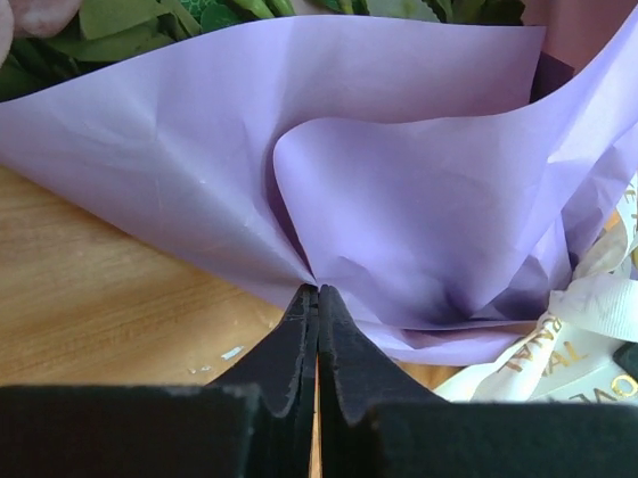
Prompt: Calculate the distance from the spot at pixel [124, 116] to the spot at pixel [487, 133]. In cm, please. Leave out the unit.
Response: 10.0

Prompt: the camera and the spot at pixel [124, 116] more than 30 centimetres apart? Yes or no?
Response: no

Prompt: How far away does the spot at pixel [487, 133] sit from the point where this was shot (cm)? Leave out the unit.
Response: 14.5

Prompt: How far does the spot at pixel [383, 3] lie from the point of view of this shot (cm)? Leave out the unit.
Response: 17.3

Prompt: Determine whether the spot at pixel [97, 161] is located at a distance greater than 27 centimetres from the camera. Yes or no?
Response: no

